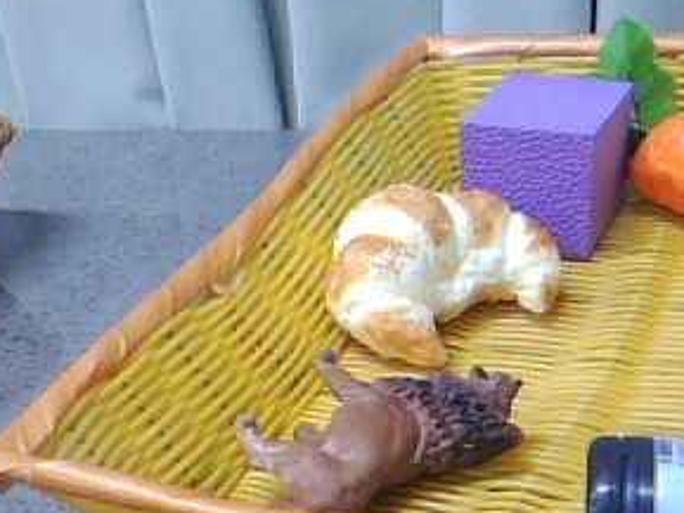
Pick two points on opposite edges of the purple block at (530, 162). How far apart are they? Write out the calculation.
Real size ≈ 7.3 cm
Endpoints: (462, 157), (622, 171)
Size in the image = sqrt((622 - 462)^2 + (171 - 157)^2) = 161 px
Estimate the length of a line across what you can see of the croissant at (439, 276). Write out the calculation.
Real size ≈ 9.5 cm
Endpoints: (331, 266), (557, 287)
Size in the image = sqrt((557 - 331)^2 + (287 - 266)^2) = 227 px
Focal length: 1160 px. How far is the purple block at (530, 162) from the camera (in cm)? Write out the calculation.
Depth = focal length * real size / size in the image = 1160 * 7.3 / 161 = 52.6 cm
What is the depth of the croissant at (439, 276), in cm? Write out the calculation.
Depth = focal length * real size / size in the image = 1160 * 9.5 / 227 = 48.5 cm
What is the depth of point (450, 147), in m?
0.592
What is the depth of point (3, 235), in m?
0.671
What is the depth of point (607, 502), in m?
0.318
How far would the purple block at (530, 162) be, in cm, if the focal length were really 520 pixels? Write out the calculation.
Depth = focal length * real size / size in the image = 520 * 7.3 / 161 = 23.6 cm
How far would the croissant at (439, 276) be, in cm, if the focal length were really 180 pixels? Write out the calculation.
Depth = focal length * real size / size in the image = 180 * 9.5 / 227 = 7.5 cm
